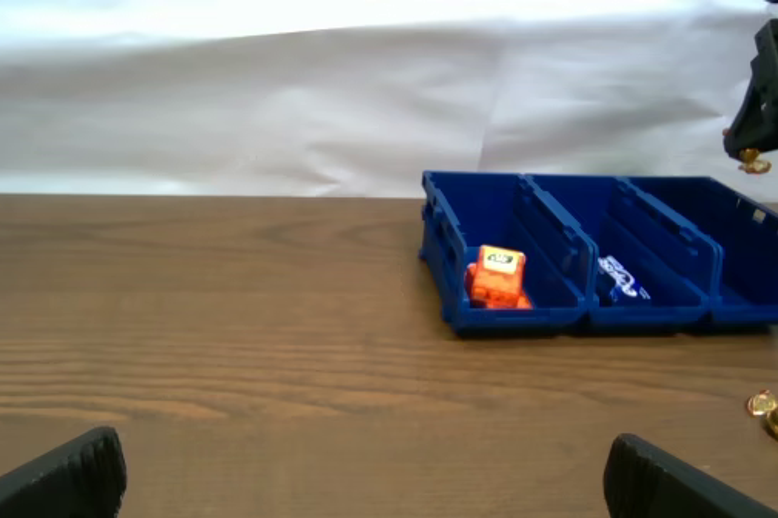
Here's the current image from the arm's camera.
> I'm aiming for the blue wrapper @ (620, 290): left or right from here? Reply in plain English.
Right, I think.
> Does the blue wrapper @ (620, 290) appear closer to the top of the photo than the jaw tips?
Yes.
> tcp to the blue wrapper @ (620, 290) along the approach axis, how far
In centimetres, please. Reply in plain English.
29.8 centimeters in the pointing direction.
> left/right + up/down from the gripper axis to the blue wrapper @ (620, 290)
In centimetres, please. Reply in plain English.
Move 19.6 centimeters to the right and 11.4 centimeters down.
